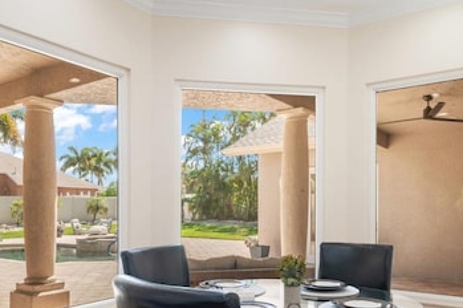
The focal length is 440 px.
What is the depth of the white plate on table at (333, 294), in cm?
243.9
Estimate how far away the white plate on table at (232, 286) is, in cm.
257.2
